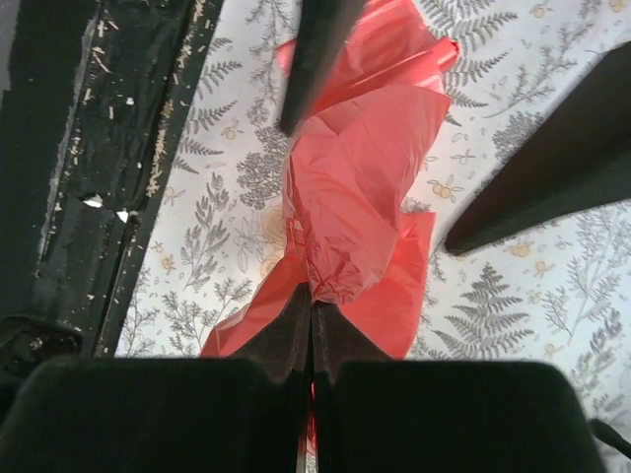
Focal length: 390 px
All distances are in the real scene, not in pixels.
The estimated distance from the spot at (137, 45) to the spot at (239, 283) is 8.5 inches.
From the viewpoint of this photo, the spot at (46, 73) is 12.2 inches away.
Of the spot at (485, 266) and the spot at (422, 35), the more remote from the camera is the spot at (485, 266).
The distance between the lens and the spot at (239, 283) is 14.0 inches.
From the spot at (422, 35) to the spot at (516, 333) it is 11.3 inches.
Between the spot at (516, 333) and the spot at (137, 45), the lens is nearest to the spot at (137, 45).
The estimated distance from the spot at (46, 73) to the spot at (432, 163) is 12.9 inches.
